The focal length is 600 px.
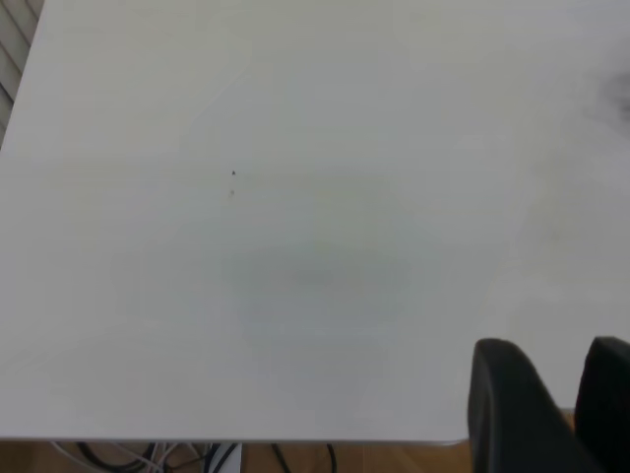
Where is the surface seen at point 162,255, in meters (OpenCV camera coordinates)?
(-0.136, 0.010, 0.517)

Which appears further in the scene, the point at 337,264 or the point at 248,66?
the point at 248,66

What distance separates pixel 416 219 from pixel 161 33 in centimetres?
33.5

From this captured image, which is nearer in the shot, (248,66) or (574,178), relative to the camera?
(574,178)

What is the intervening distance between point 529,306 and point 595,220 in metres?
0.108

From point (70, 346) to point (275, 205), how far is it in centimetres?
20.4

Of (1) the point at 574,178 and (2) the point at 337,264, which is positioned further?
(1) the point at 574,178

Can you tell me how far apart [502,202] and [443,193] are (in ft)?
0.173

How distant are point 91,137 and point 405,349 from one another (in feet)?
1.152

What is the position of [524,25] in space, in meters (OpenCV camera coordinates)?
(0.214, -0.231, 0.644)

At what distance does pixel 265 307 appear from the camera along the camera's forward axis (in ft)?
1.626

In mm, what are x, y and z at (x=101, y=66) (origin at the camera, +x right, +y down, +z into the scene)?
(-222, -179, 614)

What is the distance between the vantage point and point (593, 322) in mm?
492

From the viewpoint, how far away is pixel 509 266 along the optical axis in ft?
1.687

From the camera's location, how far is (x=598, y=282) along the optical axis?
509 mm

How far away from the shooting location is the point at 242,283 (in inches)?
19.91

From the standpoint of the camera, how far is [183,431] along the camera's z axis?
451 millimetres

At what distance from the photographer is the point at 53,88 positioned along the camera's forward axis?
0.601 meters

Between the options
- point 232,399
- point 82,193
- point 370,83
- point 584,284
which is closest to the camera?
point 232,399

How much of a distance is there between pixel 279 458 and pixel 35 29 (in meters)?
0.877

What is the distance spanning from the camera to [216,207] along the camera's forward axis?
540 millimetres

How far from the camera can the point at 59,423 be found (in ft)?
1.489

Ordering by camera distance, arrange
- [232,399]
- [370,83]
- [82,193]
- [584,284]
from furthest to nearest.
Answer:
[370,83], [82,193], [584,284], [232,399]
